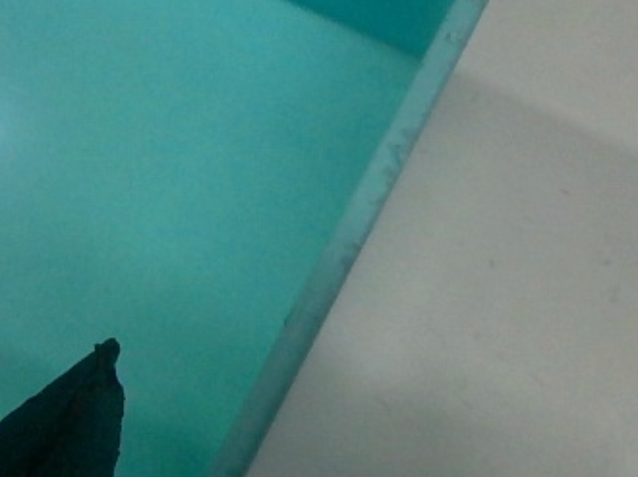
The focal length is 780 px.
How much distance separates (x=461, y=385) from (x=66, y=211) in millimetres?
103

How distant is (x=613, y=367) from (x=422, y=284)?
4.9cm

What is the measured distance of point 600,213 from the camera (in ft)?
0.621

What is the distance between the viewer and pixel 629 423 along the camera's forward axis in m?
0.176

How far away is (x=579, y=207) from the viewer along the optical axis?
7.47 inches

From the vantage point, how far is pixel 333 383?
7.12 inches

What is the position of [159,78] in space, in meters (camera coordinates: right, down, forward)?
(-0.040, -0.041, 0.196)

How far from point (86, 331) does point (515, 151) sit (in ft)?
0.370

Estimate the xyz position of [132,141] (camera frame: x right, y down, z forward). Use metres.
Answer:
(-0.046, -0.024, 0.193)

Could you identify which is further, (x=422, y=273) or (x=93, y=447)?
(x=422, y=273)

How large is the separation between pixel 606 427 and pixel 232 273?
9.4 cm

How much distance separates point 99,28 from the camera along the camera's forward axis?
200 mm

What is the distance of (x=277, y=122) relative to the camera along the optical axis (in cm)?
19.3

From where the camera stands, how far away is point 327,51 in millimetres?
196

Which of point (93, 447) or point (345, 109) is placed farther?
point (345, 109)

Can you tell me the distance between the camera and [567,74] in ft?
0.653

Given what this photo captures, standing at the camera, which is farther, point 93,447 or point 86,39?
point 86,39

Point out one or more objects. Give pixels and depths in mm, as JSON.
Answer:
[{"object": "box", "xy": [399, 155], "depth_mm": 92}]
